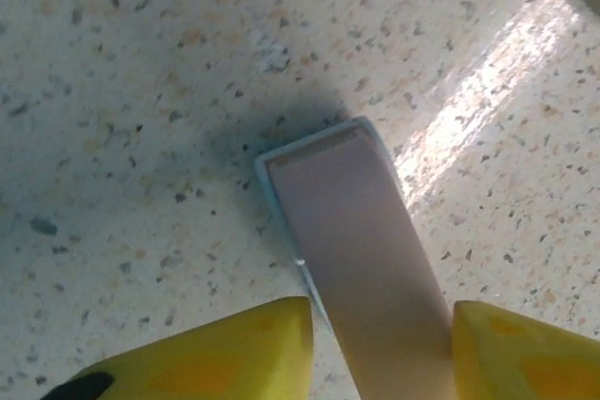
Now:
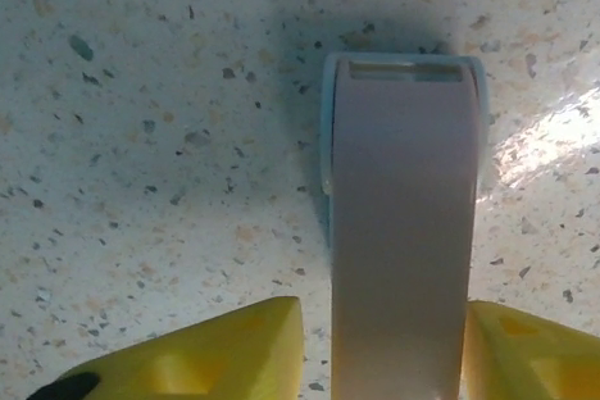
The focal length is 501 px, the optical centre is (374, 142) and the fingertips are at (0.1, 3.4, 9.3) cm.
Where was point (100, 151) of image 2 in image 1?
[88, 308]
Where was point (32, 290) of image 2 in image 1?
out of view
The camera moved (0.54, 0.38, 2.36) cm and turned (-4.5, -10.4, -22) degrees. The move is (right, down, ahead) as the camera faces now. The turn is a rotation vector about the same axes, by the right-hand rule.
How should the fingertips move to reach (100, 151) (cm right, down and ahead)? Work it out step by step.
Match in image 1: (88, 308)
Lens distortion: small
Corrected for the turn = (88, 308) rotated by (4.5, 10.4, 22) degrees = (171, 164)
Parallax in x = 171 − 100 = 71 px
Pixels from centre = 171 − 374 = -203 px
Depth = (focal length × move right − pixels from centre × move ahead) / parallax = (501 × 0.54 − (-203) × 2.36) / 71 = (270.54 − (-479.08)) / 71 = 749.62 / 71 = 10.6 cm
Right of the camera = (x − centre x) × depth / focal length = (100 − 374) × 10.6 / 501 = -5.8 cm
Down from the camera = (y − centre y) × depth / focal length = (151 − 142) × 10.6 / 501 = 0.2 cm
Offset = (right, down, depth) − fingertips = (-5.8, 0.2, 10.6) − (0.1, 3.4, 9.3) = (-5.9, -3.2, 1.3) cm
Is that point where the fingertips would close? no
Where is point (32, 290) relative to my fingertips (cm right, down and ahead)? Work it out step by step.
Match in image 1: out of view, so can't triangulate
Estimated depth ≈ 12.6 cm
Right of the camera = (x − centre x) × depth / focal length = (32 − 374) × 12.6 / 501 = -8.6 cm
Down from the camera = (y − centre y) × depth / focal length = (290 − 142) × 12.6 / 501 = 3.7 cm
Offset = (right, down, depth) − fingertips = (-8.6, 3.7, 12.6) − (0.1, 3.4, 9.3) = (-8.7, 0.3, 3.3) cm
Is that point where the fingertips would close? no
